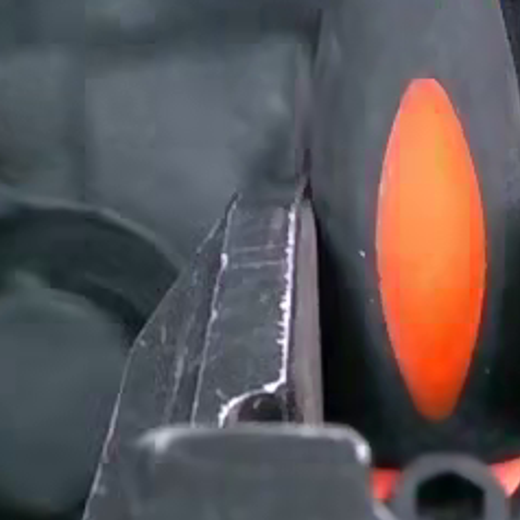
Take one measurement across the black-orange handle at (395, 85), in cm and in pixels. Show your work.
Real span ≈ 2.0 cm
Edges: (316, 90), (517, 78)
Span in the image = √((517 − 316)² + (90 − 78)²) = 201 px
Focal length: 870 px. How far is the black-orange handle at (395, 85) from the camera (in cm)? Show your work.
Distance = focal length × real span ÷ span in the image = 870 × 2.0 ÷ 201 = 8.7 cm
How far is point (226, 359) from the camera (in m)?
0.06
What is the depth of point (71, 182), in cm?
12.6
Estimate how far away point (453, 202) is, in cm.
8.0
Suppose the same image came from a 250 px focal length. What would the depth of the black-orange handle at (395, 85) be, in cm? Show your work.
Distance = focal length × real span ÷ span in the image = 250 × 2.0 ÷ 201 = 2.5 cm
